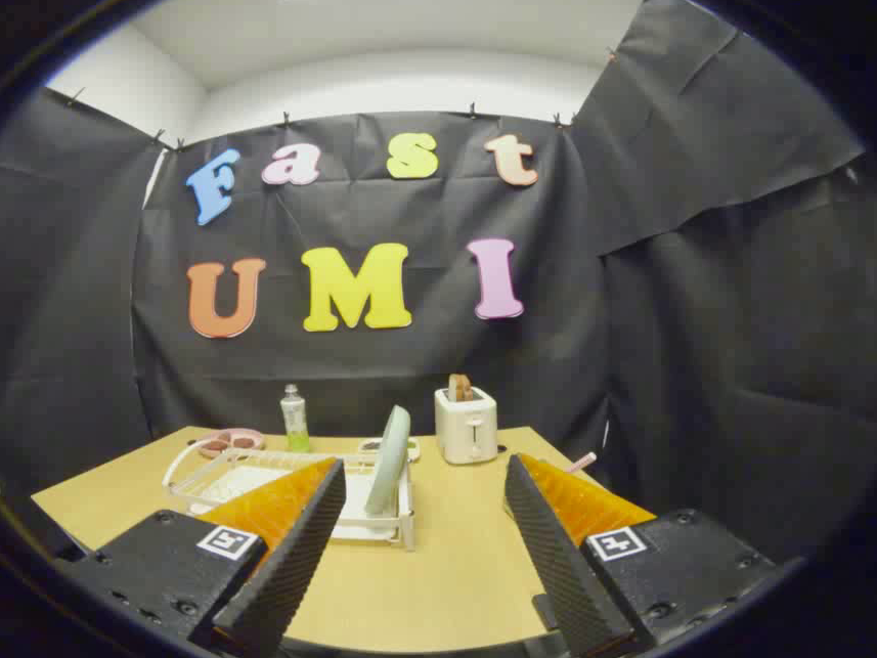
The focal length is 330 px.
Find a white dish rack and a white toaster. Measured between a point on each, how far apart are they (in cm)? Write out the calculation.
White dish rack: pixel (250, 478), depth ≈ 56.1 cm
White toaster: pixel (466, 425), depth ≈ 70.8 cm
Difference across the image ≈ 48.3 cm
Depth difference = 70.8 − 56.1 = 14.7 cm
Total distance = √(difference across the image² + depth difference²) = √(48.3² + 14.7²) = 50.5 cm
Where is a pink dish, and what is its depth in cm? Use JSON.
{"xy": [231, 441], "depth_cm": 76.4}
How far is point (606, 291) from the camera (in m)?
1.093
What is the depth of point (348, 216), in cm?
104.6
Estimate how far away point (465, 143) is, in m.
1.120
